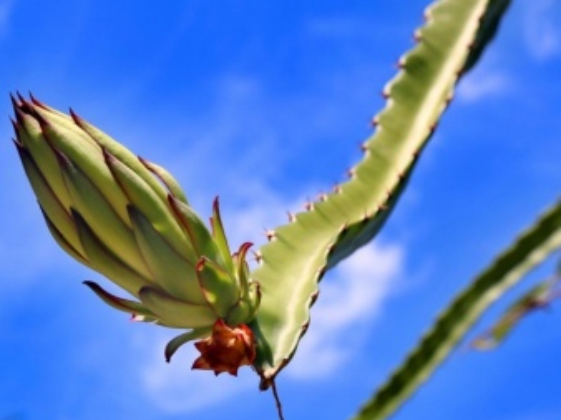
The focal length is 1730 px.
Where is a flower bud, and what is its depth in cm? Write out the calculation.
Position in the image: (138, 233)
Edge pixels: (12, 97), (251, 359)
Apparent size = √((251 − 12)² + (359 − 97)²) = 355 px
Actual size ≈ 12.0 cm
Depth = focal length × actual size / apparent size = 1730 × 12.0 / 355 = 58.5 cm
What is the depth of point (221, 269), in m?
0.594
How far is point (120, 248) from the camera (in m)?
0.588
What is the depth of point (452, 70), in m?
0.644
